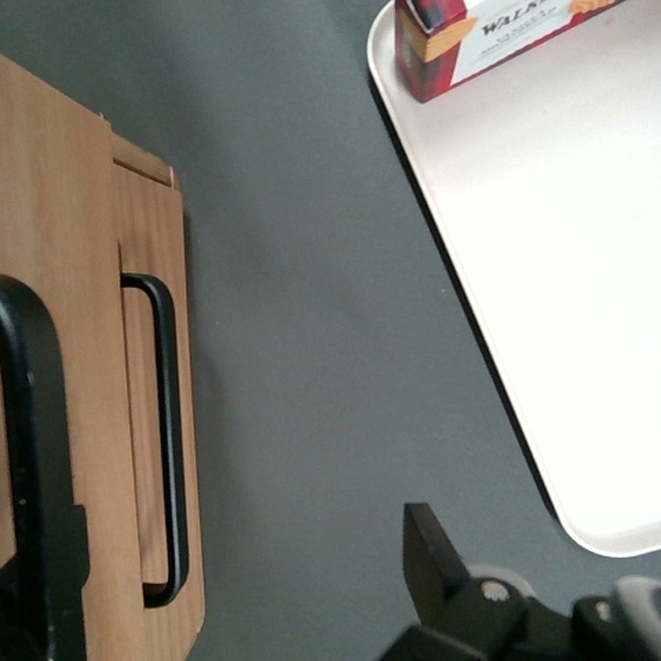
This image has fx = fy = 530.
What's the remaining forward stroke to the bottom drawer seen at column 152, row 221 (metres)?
About 0.175 m.

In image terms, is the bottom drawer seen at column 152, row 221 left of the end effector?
Yes

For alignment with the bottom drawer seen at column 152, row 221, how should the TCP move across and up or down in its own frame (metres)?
0.065 m left and 0.097 m up.

